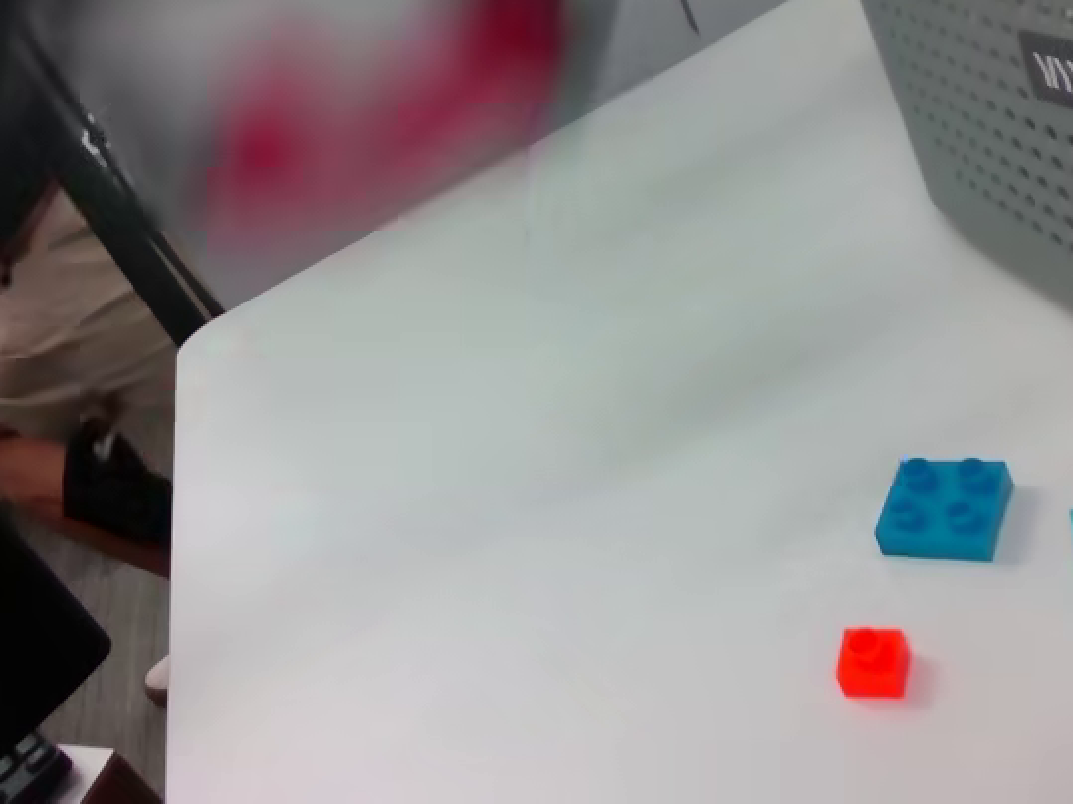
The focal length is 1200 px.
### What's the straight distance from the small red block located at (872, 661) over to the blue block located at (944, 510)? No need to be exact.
2 in.

